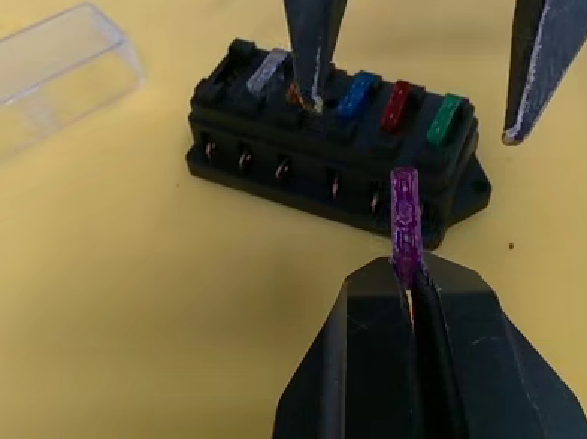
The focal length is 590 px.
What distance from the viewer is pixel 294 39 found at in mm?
101

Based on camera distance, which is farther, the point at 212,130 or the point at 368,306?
the point at 212,130

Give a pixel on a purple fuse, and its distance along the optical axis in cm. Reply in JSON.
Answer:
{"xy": [405, 218], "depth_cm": 9.2}

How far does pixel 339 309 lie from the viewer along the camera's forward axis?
0.248ft

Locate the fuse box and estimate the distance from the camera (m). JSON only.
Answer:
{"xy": [335, 142], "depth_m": 0.175}

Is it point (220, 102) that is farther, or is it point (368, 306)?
point (220, 102)

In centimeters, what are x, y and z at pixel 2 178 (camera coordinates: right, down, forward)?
(-10.3, -1.5, 21.7)

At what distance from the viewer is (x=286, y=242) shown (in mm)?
189

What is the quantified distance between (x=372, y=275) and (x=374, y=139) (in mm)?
90

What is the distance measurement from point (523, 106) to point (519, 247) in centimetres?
9.3

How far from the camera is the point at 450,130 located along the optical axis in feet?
0.560

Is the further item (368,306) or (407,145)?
(407,145)

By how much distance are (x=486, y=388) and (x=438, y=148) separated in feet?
0.376

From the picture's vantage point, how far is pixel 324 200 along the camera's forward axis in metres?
0.186

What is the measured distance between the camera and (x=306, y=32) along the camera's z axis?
0.099 meters

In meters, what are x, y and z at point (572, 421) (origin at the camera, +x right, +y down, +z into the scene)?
(0.029, 0.021, 0.059)

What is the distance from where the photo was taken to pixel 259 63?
0.657 ft

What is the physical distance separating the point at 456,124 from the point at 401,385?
0.125 metres

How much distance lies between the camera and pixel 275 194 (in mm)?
194
